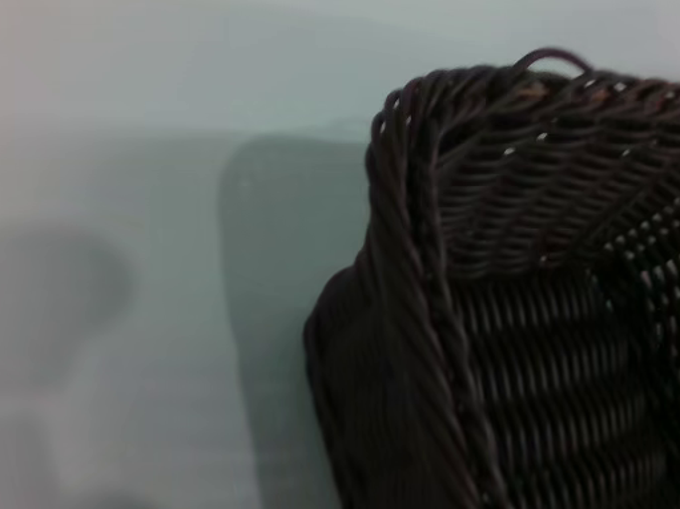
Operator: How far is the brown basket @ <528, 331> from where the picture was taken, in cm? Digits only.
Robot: 35.5
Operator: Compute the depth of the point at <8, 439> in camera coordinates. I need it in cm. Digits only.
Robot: 26.4
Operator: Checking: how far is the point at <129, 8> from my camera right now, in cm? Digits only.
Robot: 34.4
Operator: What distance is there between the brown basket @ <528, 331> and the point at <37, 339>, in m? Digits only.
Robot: 0.201
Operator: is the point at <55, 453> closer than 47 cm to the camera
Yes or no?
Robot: yes
